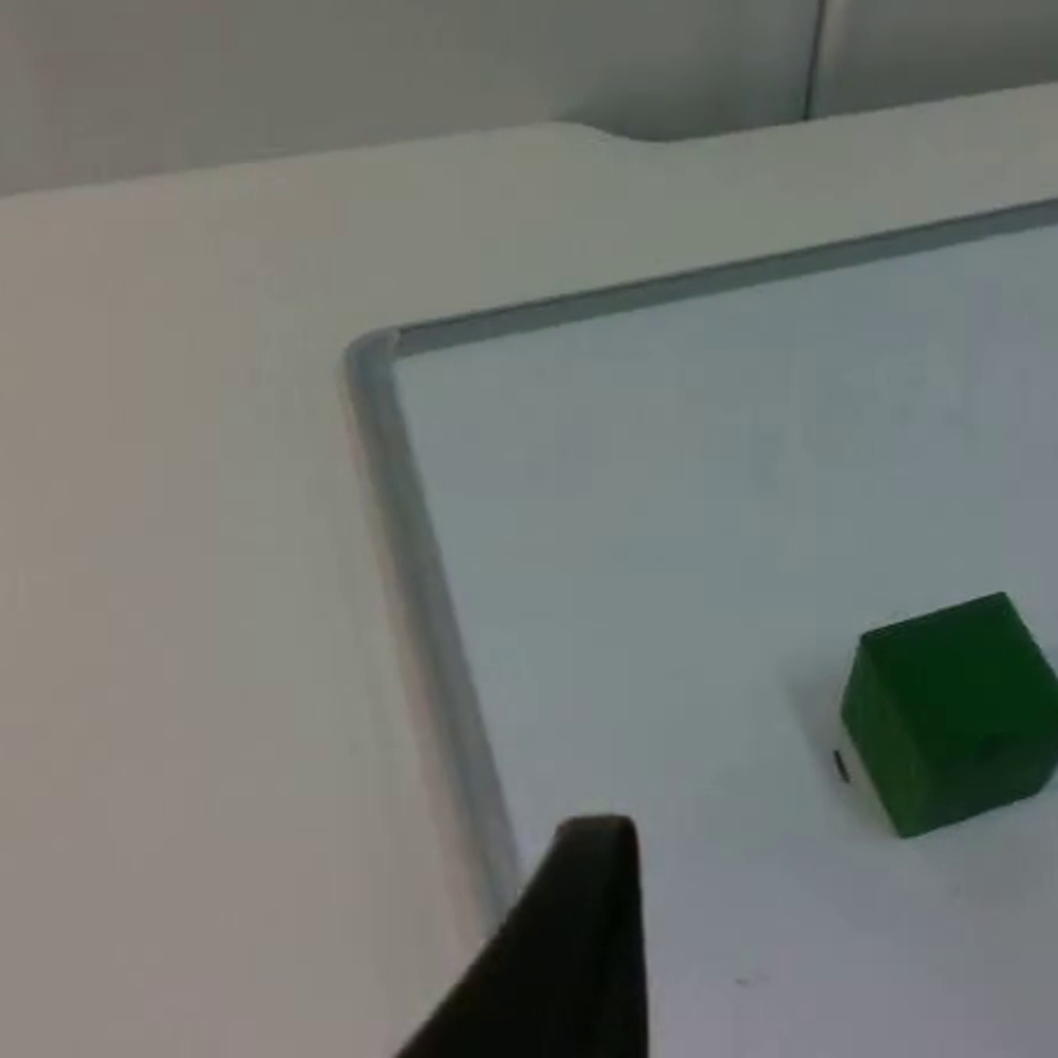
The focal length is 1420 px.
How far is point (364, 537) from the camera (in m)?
0.51
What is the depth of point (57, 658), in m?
0.47
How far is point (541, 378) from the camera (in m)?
0.56
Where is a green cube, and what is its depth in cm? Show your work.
Pixel: (958, 716)
Edges: (915, 617), (981, 814)
Span in the image = sqrt((981 - 915)^2 + (814 - 617)^2) = 208 px
Actual span: about 6.5 cm
Distance = focal length * actual span / span in the image = 1420 * 6.5 / 208 = 44.4 cm
